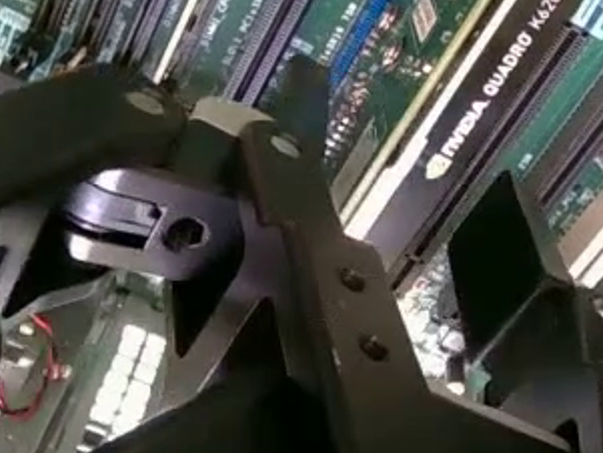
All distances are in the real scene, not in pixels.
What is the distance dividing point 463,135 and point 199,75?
8.6cm

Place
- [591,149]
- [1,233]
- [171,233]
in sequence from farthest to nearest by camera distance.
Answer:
[591,149] → [171,233] → [1,233]

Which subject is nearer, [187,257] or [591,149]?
[187,257]

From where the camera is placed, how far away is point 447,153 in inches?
5.35

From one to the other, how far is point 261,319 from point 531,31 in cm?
6.6

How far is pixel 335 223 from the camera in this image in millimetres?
100

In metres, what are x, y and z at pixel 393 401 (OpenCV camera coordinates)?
(0.009, 0.017, 0.076)

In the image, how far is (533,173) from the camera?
8.06 inches

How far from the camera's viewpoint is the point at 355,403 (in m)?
0.07

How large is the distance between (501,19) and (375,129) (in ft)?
0.10

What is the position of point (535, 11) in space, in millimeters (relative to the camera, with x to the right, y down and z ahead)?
(37, -34, 122)

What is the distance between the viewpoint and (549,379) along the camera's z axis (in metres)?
0.10

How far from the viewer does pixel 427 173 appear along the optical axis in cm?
13.7

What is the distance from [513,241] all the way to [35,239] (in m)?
0.07

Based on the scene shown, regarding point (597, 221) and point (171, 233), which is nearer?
point (171, 233)

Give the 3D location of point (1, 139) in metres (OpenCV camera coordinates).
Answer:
(-0.032, -0.009, 0.087)

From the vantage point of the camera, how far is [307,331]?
8.2 centimetres

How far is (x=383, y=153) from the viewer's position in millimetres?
134

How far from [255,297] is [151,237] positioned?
0.67 inches

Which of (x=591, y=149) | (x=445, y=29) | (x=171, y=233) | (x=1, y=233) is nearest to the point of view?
(x=1, y=233)

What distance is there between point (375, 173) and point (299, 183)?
1.23 inches

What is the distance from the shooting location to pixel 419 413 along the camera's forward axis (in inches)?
2.99
